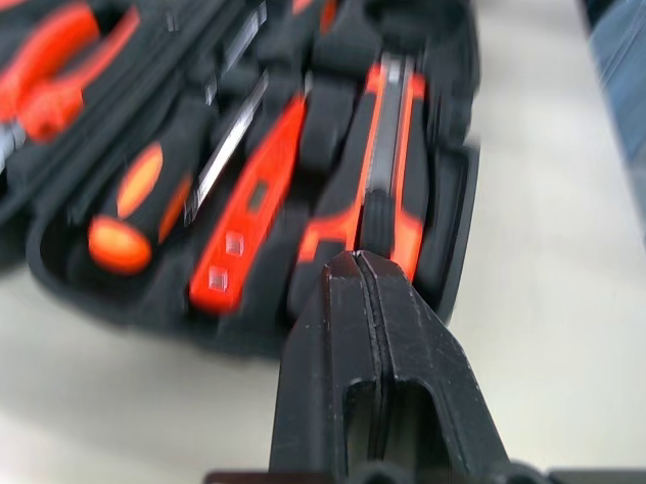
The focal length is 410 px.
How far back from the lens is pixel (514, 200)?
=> 18.6 cm
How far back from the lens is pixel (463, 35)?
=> 21.8 cm
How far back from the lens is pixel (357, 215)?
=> 13.6 cm
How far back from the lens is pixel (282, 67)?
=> 19.7 cm
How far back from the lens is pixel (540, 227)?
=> 17.9 cm
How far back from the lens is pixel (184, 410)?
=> 12.6 cm
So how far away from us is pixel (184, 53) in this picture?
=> 19.1 cm
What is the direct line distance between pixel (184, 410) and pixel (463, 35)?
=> 22.5 cm
